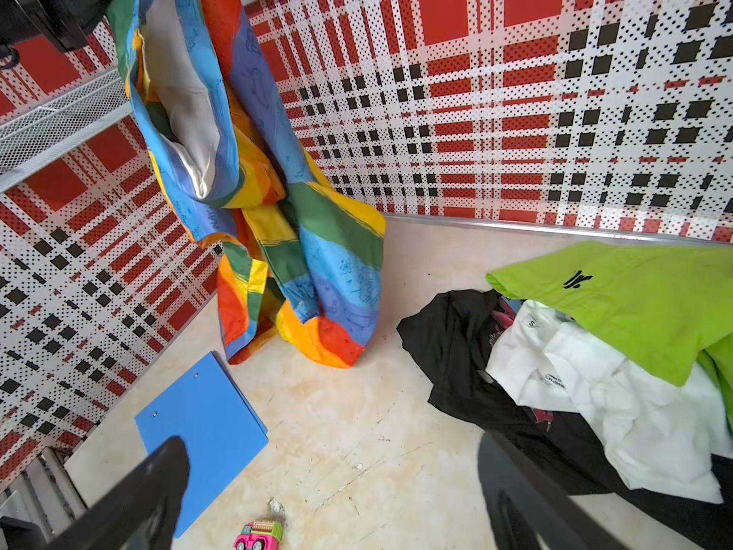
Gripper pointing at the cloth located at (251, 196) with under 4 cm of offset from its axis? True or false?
False.
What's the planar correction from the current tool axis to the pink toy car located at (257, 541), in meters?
0.088 m left, then 0.329 m down.
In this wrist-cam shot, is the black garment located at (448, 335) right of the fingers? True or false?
True.
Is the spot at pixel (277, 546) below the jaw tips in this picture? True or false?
True.
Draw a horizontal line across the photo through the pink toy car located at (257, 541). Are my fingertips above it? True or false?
True.
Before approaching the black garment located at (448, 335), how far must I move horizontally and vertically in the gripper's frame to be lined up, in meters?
0.158 m right, then 0.176 m down.
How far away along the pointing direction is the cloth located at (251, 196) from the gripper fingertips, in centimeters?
26.3 cm.
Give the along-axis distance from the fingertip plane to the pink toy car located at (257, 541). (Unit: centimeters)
13.4 cm.
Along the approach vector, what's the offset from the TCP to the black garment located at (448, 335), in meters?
0.289 m.
